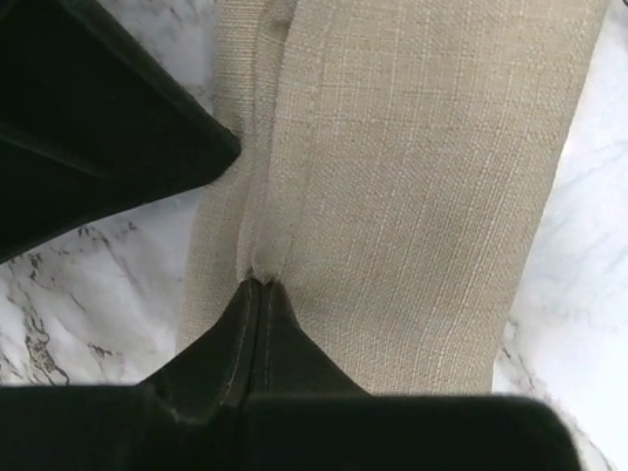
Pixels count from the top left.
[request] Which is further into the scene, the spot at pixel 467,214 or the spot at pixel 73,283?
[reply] spot at pixel 73,283
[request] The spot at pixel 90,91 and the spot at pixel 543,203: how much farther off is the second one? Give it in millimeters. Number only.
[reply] 56
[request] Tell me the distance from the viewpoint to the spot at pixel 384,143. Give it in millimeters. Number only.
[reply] 135
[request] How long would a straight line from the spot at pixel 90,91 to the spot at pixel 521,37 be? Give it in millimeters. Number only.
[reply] 97
